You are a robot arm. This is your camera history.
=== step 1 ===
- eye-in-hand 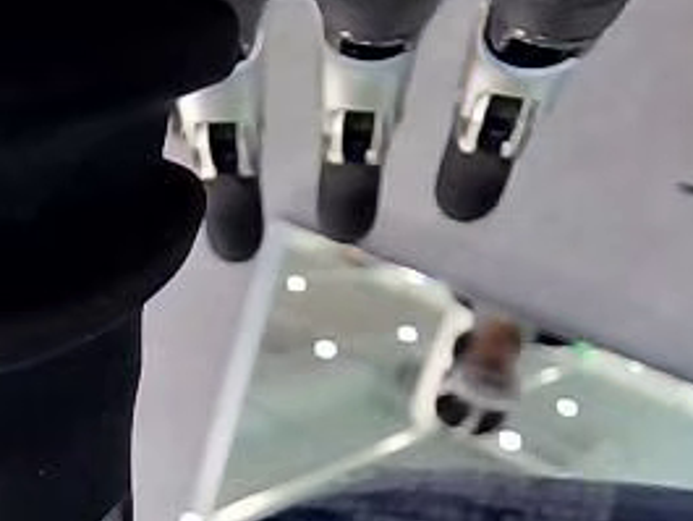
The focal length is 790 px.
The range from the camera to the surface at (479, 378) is 0.661 m.
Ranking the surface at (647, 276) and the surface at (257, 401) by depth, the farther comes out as the surface at (257, 401).
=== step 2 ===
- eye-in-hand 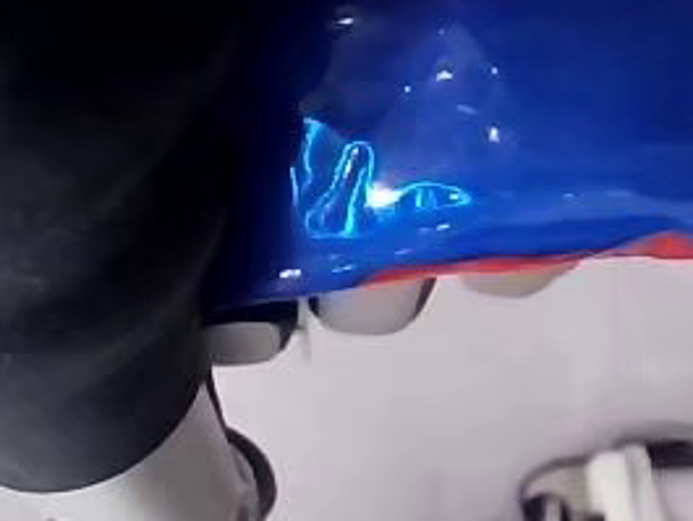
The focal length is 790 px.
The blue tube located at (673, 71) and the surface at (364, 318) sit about 0.057 m from each other.
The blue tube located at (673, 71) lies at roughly 0.065 m from the camera.
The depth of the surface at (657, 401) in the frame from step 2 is 0.749 m.
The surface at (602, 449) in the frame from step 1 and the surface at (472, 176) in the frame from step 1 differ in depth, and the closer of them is the surface at (472, 176) in the frame from step 1.
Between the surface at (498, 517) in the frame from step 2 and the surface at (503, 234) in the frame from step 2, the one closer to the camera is the surface at (503, 234) in the frame from step 2.
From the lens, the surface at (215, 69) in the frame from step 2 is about 0.063 m away.
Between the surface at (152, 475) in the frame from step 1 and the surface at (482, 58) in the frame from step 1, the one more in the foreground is the surface at (482, 58) in the frame from step 1.
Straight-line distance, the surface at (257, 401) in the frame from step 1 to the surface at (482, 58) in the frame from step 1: 0.673 m.
